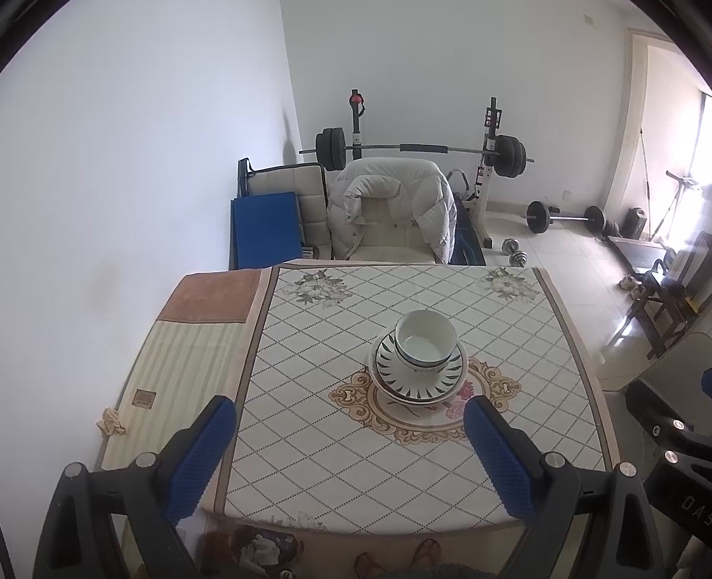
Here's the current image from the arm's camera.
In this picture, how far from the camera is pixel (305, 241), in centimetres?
145.5 cm
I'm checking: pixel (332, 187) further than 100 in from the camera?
no
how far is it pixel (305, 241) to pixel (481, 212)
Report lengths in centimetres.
151.4 cm
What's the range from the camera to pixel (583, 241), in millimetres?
2150 mm
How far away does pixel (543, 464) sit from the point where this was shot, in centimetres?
6.5 cm
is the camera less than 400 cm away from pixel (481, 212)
yes
